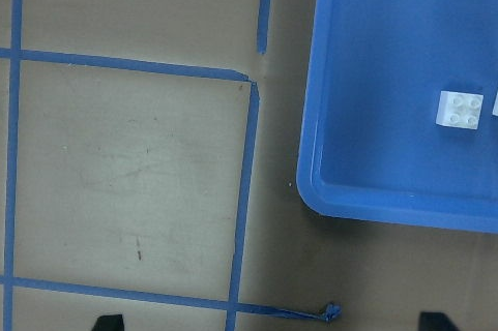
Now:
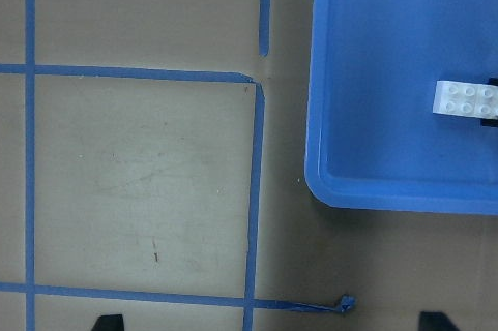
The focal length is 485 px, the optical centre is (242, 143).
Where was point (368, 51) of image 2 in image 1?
[370, 55]
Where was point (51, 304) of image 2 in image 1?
[29, 297]
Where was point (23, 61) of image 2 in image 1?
[8, 45]
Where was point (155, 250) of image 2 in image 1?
[139, 248]
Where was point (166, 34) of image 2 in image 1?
[160, 25]
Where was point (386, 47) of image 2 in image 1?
[389, 52]
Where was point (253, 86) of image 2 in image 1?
[248, 85]
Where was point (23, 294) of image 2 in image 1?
[0, 285]
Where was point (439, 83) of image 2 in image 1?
[443, 93]
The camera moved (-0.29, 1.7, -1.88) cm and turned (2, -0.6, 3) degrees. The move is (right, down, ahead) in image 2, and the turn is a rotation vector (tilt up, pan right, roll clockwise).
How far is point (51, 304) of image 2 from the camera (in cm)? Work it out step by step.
Match in image 1: (29, 297)
Lens distortion: small
With the camera's turn undone = (29, 297) rotated by (-2, 0.6, -3) degrees = (41, 326)
Parallax in y = 326 - 304 = 22 px
Pixels from centre = 326 - 143 = 183 px
Depth = (focal length · move down - pixels from centre · move ahead) / parallax = (485 · 1.7 - 183 · (-1.88)) / 22 = (824.5 - (-344.04)) / 22 = 1168.54 / 22 = 53.1 cm
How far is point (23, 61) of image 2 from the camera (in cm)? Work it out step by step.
Match in image 1: (8, 45)
Lens distortion: small
With the camera's turn undone = (8, 45) rotated by (-2, 0.6, -3) degrees = (11, 75)
Parallax in y = 75 - 61 = 14 px
Pixels from centre = 75 - 143 = -68 px
Depth = (focal length · move down - pixels from centre · move ahead) / parallax = (485 · 1.7 - (-68) · (-1.88)) / 14 = (824.5 - 127.84) / 14 = 696.66 / 14 = 49.8 cm
